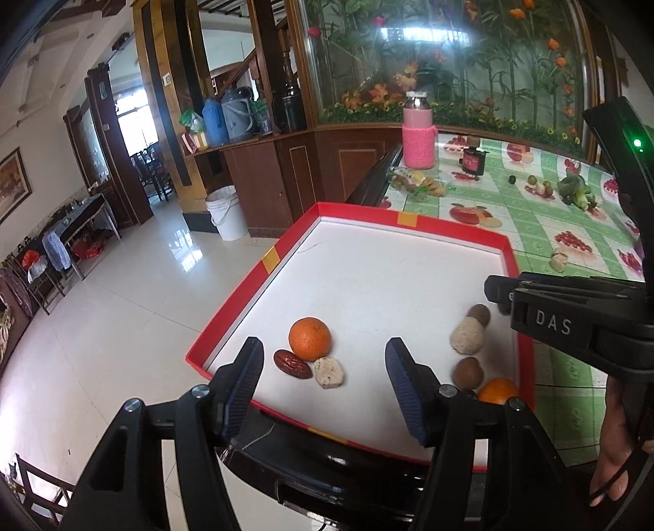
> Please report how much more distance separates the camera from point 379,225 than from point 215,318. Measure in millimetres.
119 mm
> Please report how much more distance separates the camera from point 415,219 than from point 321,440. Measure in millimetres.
149 mm
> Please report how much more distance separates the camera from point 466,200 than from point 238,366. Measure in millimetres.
298 mm
